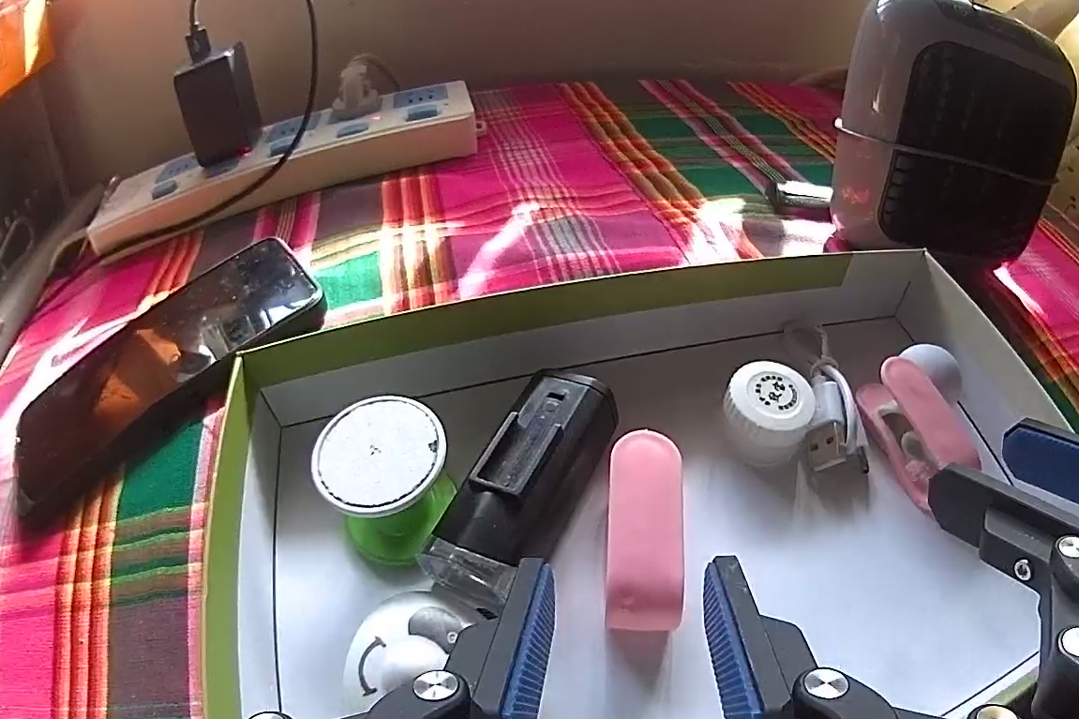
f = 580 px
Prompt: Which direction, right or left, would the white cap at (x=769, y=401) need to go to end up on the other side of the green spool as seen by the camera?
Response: left

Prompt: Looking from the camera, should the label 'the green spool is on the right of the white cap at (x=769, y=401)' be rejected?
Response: yes

